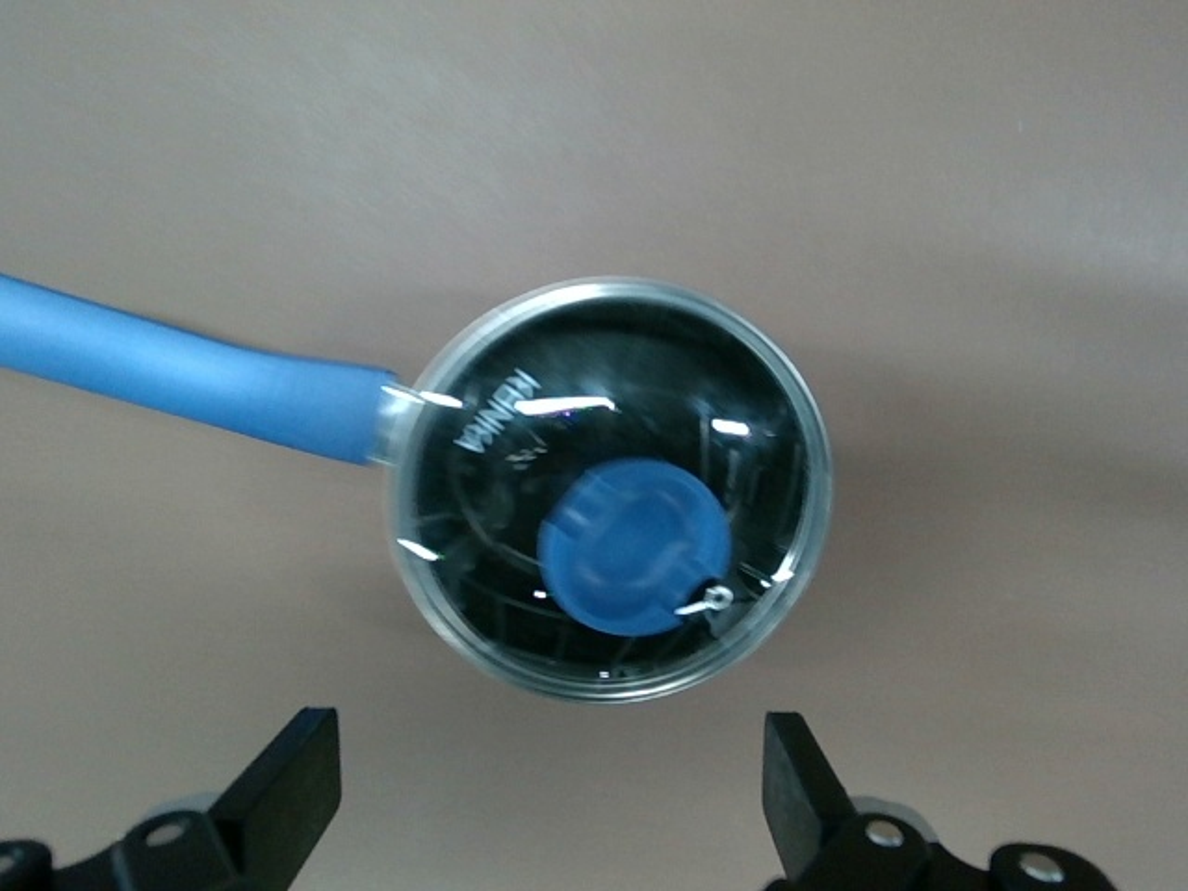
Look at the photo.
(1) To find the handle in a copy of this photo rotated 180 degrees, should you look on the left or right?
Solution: Right
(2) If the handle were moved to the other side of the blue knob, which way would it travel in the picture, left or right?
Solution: Right
